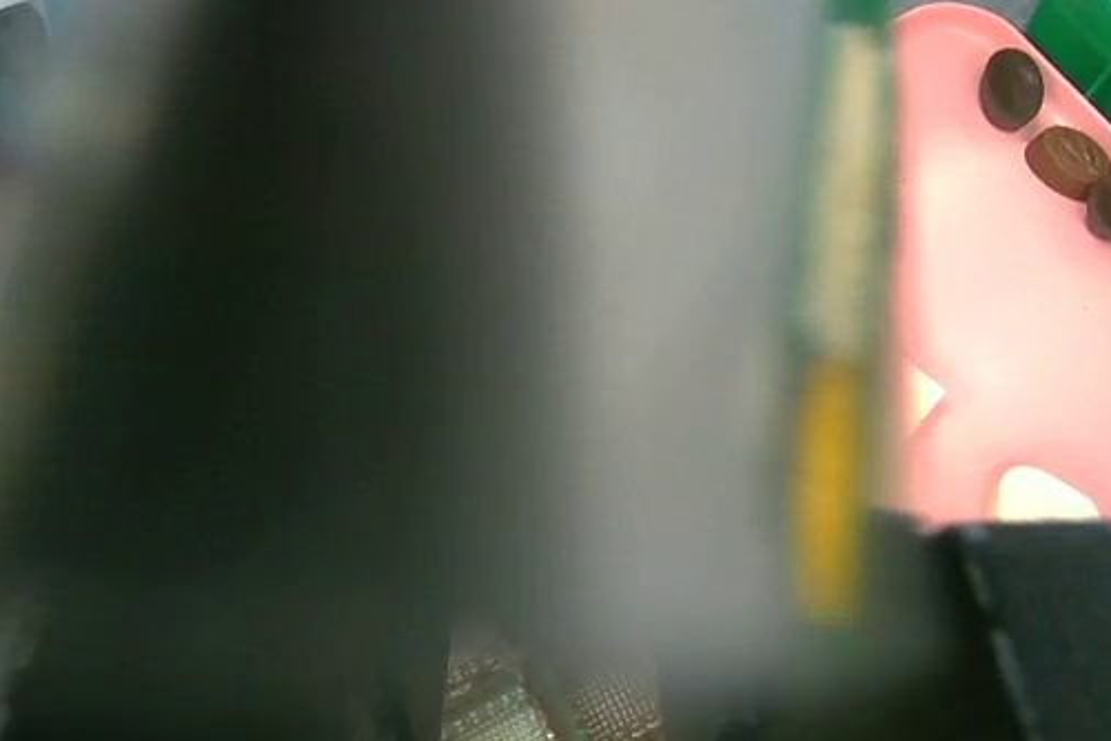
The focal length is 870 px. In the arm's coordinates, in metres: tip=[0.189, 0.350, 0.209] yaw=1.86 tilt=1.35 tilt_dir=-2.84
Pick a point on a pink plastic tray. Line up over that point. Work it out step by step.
Pink plastic tray: pixel (1109, 369)
Spot straight below the gripper: (583, 548)
Error right in the image ≈ 0.206 m
Error up in the image ≈ 0.061 m
Image right, in the arm's axes = (cos(yaw), sin(yaw)) = (cos(1.86), sin(1.86)) = (-0.285, 0.958)
Image up, in the arm's axes = (-sin(yaw), cos(yaw)) = (-0.958, -0.285)
Move = error right · image right + error up · image up = 0.206 · (-0.285, 0.958) + 0.061 · (-0.958, -0.285) = (-0.117, 0.180) m
Goal = tip + move = (0.189, 0.350) + (-0.117, 0.180) = (0.072, 0.530) m
Distance to move = √((-0.117)² + 0.180²) = 0.215 m
Already lined up (within 0.02 m)? 0.215 ≥ 0.02, so no
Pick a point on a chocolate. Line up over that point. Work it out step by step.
Chocolate: pixel (1065, 158)
Spot straight below the gripper: (583, 548)
Error right in the image ≈ 0.206 m
Error up in the image ≈ 0.148 m
Image right, in the arm's axes = (cos(yaw), sin(yaw)) = (cos(1.86), sin(1.86)) = (-0.285, 0.958)
Image up, in the arm's axes = (-sin(yaw), cos(yaw)) = (-0.958, -0.285)
Move = error right · image right + error up · image up = 0.206 · (-0.285, 0.958) + 0.148 · (-0.958, -0.285) = (-0.200, 0.155) m
Goal = tip + move = (0.189, 0.350) + (-0.200, 0.155) = (-0.011, 0.505) m
Distance to move = √((-0.200)² + 0.155²) = 0.253 m
Already lined up (within 0.02 m)? 0.253 ≥ 0.02, so no
